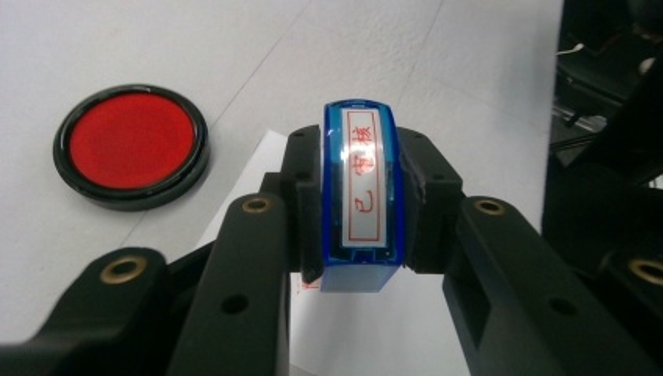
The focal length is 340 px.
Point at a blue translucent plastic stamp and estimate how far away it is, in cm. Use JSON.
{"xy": [361, 184], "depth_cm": 9.4}
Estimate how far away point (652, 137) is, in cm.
30.0
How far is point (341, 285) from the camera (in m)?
0.11
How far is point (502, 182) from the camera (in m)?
0.21
